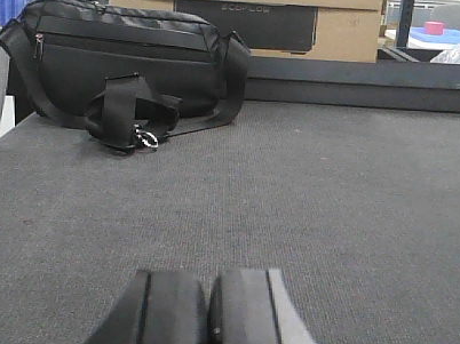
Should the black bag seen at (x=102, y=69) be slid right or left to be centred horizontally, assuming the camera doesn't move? right
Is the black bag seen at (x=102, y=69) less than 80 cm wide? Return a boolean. True
